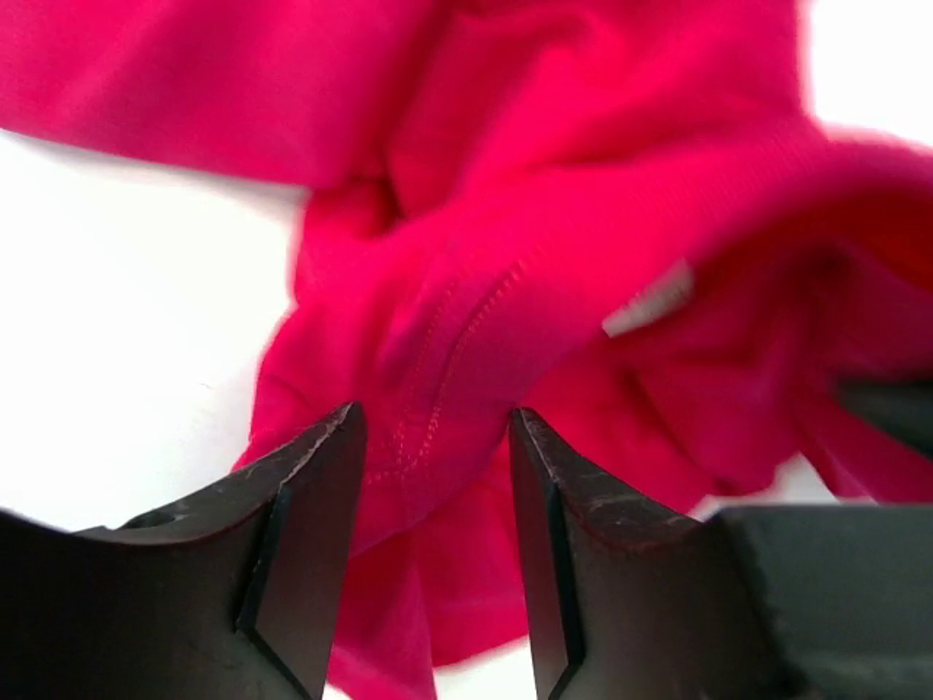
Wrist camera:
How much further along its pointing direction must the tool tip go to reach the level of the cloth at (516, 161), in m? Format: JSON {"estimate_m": 0.052}
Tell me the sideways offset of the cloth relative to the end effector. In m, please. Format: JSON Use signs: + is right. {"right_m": 0.021}
